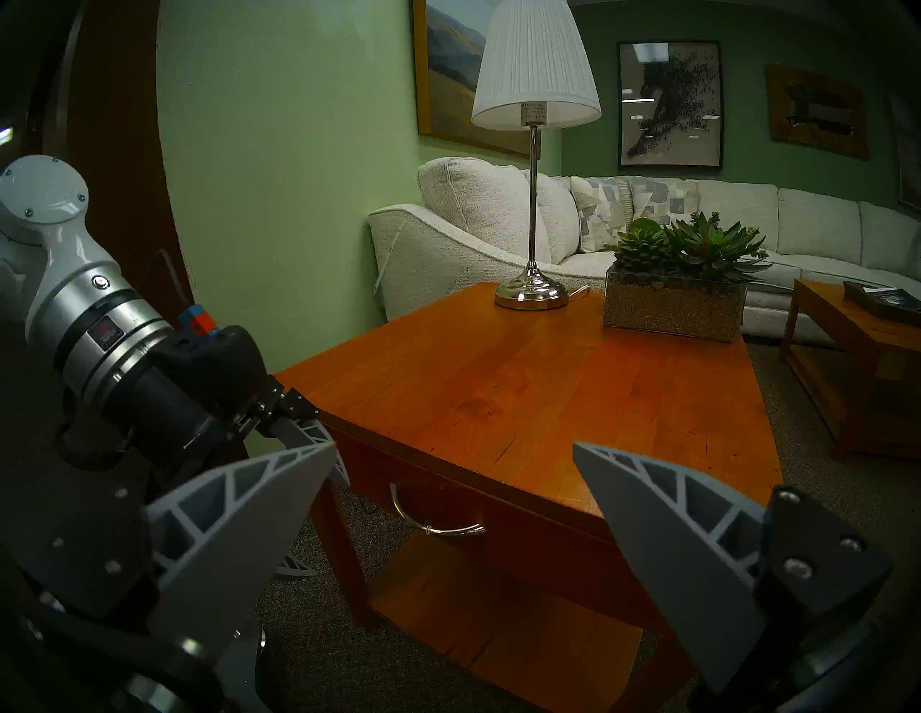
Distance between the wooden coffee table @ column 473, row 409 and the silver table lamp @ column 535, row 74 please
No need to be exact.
It comes to 50cm.
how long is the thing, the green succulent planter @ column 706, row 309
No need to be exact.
It's about 20cm long.
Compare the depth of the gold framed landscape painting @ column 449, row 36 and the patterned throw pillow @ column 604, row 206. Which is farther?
The farther one is the patterned throw pillow.
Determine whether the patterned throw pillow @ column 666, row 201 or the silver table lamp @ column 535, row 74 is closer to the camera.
The silver table lamp sits closer.
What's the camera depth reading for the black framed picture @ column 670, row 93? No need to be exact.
Roughly 220cm.
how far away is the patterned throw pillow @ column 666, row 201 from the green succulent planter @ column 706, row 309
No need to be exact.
I'd say 221cm.
